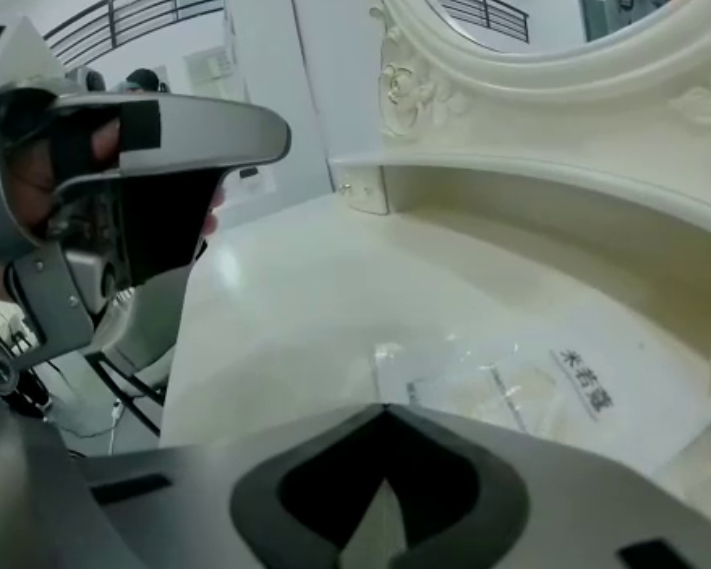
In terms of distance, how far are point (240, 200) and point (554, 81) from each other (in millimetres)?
1098

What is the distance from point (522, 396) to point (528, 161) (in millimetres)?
144

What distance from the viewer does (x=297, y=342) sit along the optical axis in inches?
6.64

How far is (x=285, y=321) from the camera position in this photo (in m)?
0.193

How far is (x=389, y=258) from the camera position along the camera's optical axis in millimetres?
240

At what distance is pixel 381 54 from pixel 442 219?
1.081ft

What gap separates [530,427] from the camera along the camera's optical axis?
0.270 ft

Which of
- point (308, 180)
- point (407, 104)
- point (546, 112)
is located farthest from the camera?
point (308, 180)

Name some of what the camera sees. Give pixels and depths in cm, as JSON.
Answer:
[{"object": "sachet", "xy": [548, 394], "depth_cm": 9.0}]

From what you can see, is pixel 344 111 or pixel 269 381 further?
pixel 344 111

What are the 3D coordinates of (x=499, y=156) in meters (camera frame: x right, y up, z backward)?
(0.104, 0.095, -0.147)

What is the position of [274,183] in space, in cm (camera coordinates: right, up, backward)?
(-34.4, 41.6, -96.1)

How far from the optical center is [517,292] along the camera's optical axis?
0.503ft

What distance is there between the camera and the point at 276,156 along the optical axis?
107mm

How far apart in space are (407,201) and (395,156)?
0.326ft

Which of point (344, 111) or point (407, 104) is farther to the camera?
point (344, 111)

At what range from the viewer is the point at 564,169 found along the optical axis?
0.104m

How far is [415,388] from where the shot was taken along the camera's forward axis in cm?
11.7
